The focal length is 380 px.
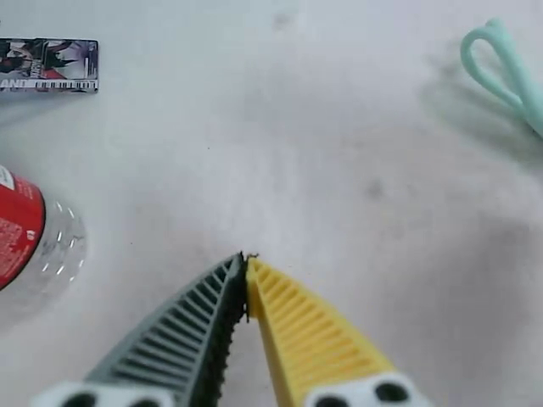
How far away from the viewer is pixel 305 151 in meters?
0.213

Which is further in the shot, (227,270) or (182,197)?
(182,197)

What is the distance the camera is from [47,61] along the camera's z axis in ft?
0.875

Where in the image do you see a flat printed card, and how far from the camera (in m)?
(47, 64), 0.266 m

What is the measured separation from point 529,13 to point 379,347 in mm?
209

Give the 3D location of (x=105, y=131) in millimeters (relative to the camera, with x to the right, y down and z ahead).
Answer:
(-110, -49, 254)

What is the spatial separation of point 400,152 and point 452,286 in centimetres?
7.2

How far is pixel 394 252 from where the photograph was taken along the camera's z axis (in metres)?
0.177

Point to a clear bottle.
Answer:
[16,234]

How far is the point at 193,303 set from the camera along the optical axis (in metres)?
0.105

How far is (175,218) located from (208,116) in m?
0.070

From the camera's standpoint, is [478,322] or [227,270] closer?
[227,270]

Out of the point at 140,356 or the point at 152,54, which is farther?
the point at 152,54

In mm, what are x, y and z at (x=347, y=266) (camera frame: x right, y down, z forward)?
(35, 29, 179)

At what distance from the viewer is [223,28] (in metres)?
0.273

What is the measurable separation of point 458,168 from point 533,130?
4.1cm

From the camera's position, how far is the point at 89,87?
26.6 cm

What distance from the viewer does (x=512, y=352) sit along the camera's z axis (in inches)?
5.93

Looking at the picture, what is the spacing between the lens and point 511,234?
17.0cm
